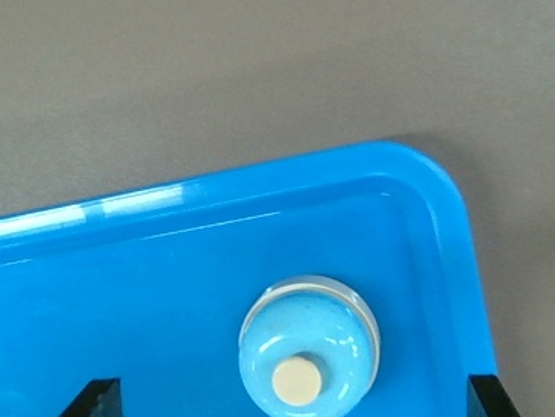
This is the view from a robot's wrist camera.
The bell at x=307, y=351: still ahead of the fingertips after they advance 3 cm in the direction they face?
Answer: Yes.
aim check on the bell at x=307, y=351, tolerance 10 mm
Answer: No.
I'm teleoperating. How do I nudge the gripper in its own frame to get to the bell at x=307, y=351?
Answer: Right by 0.1 cm, down by 2.1 cm, forward by 7.3 cm.
